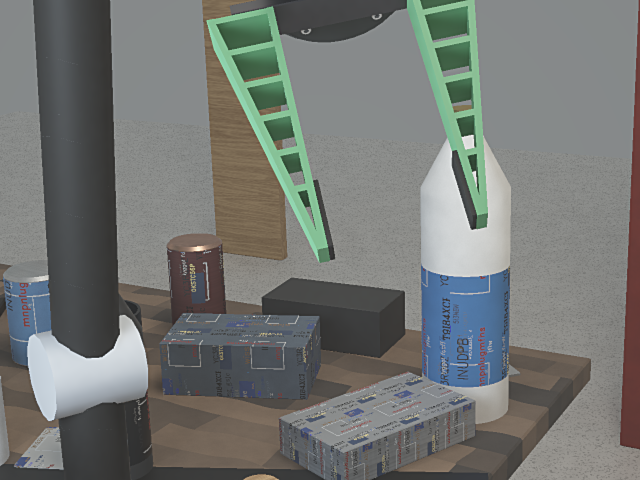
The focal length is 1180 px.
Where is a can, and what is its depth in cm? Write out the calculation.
Pixel: (196, 275)
Edge pixels: (169, 280), (223, 277)
Apparent size = √((223 - 169)² + (280 - 277)²) = 54 px
Real size ≈ 6.4 cm
Depth = focal length × real size / apparent size = 1180 × 6.4 / 54 = 139.9 cm
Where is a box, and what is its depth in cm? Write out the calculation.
Pixel: (343, 313)
Edge pixels: (262, 308), (404, 325)
Apparent size = √((404 - 262)² + (325 - 308)²) = 143 px
Real size ≈ 17.0 cm
Depth = focal length × real size / apparent size = 1180 × 17.0 / 143 = 140.3 cm
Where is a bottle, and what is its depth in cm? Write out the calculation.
Pixel: (466, 285)
Edge pixels: (421, 279), (509, 279)
Apparent size = 509 - 421 = 88 px
Real size ≈ 8.6 cm
Depth = focal length × real size / apparent size = 1180 × 8.6 / 88 = 115.3 cm
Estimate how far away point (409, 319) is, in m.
3.438
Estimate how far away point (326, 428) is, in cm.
108.2
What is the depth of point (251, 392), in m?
1.249
